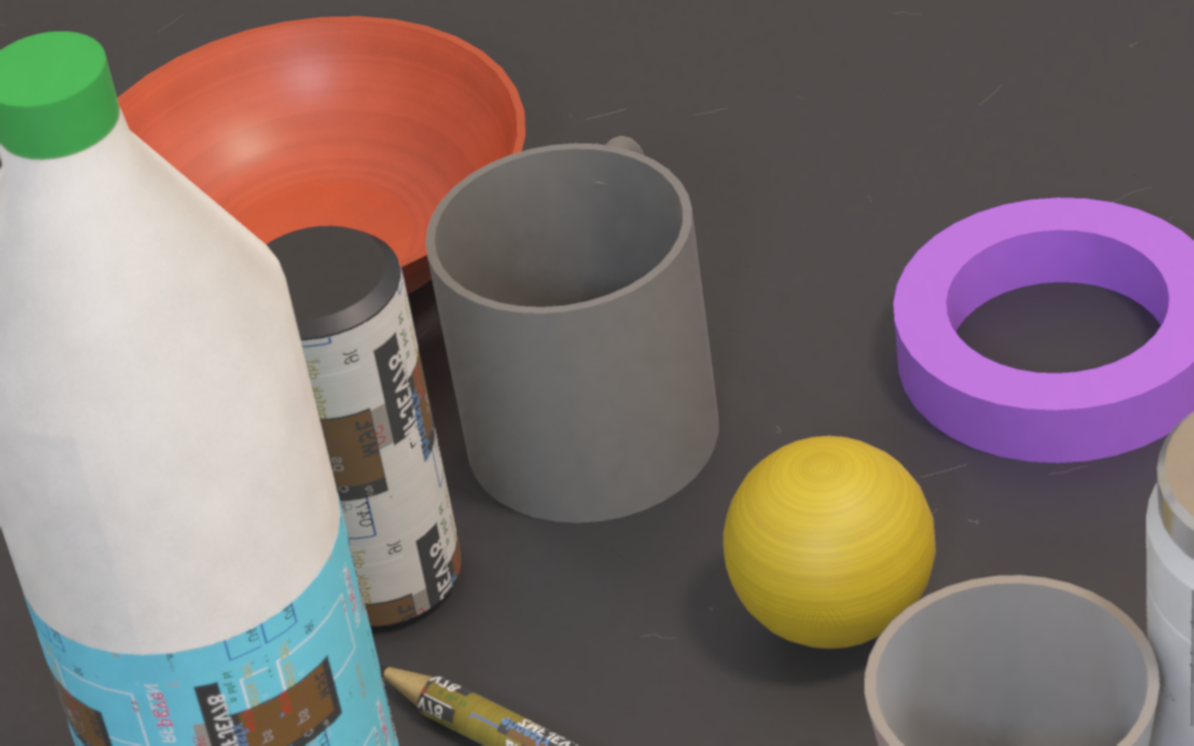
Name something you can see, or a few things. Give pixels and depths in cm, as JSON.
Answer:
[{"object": "can", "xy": [373, 417], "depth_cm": 96.5}, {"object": "ball", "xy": [828, 542], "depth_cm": 95.1}]

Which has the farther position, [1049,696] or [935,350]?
[935,350]

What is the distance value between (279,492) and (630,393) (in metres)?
0.241

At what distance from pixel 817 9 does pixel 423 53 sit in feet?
0.552

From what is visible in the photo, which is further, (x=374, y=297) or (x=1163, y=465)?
(x=374, y=297)

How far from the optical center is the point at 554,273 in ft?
3.577

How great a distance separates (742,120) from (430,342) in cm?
16.5

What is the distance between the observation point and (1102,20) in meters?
1.231

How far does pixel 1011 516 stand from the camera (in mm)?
1031

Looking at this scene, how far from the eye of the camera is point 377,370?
0.956m

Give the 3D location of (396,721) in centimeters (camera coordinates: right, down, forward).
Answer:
(-6.4, 11.1, 99.5)

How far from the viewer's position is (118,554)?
0.787 metres

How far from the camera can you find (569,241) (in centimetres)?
108.2

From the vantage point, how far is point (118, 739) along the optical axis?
0.840 meters

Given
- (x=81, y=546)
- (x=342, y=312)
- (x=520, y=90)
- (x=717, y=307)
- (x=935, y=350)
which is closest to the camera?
(x=81, y=546)

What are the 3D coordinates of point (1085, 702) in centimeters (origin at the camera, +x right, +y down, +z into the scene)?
(13.9, 9.4, 89.0)

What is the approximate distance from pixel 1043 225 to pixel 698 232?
0.438ft

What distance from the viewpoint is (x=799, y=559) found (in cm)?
95.3
